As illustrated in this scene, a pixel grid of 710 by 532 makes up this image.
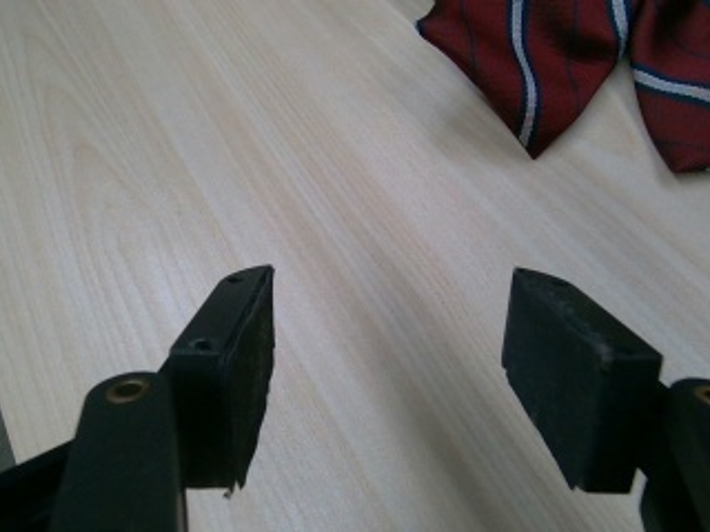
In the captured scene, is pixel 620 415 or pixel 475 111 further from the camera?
pixel 475 111

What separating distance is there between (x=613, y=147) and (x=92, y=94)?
22.0 centimetres

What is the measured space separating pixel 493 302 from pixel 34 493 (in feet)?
0.426

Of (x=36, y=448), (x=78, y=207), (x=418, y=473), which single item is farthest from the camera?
(x=78, y=207)

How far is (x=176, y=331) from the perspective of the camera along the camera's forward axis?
17.4 centimetres

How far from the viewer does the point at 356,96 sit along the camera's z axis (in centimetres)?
19.1

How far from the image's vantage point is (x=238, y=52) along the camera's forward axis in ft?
0.689

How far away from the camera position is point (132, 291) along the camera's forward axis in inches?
7.18

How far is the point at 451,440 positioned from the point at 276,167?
11.7 cm

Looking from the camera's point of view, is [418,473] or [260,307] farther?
[418,473]

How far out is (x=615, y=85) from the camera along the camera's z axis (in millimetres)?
172

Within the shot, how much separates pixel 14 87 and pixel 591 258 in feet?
0.877

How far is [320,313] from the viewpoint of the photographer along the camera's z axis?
0.166 meters

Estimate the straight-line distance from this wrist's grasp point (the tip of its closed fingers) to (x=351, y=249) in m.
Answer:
0.061

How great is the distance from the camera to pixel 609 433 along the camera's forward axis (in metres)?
0.072

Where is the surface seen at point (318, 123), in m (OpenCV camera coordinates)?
(-0.015, -0.057, 0.191)

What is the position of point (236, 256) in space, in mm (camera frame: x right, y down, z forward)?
(-44, -4, 179)

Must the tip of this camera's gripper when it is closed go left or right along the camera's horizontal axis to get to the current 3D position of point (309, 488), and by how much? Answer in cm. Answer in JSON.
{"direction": "left", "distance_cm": 2.0}

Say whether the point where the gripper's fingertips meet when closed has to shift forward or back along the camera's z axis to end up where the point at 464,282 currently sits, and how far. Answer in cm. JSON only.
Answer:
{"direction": "forward", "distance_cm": 4.8}

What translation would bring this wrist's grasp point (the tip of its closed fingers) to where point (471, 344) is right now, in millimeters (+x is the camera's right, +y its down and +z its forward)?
(31, 19, 42)

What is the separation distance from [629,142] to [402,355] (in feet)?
0.346

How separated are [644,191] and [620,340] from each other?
0.109 metres

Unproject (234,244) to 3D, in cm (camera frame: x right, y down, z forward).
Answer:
(-4.6, -0.8, 18.1)

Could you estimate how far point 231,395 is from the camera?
0.232ft

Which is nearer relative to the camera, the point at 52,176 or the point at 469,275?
the point at 469,275

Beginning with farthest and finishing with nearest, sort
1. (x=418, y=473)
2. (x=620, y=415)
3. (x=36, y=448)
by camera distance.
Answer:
1. (x=36, y=448)
2. (x=418, y=473)
3. (x=620, y=415)

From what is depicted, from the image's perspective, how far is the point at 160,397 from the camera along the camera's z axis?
2.56 inches
